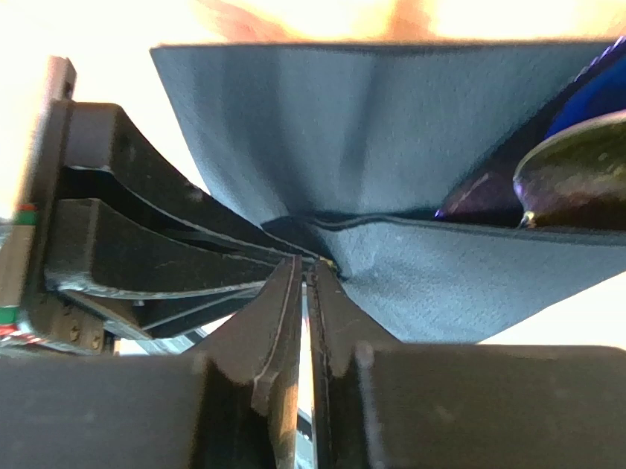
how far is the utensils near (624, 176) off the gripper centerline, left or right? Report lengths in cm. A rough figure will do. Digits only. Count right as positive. +7
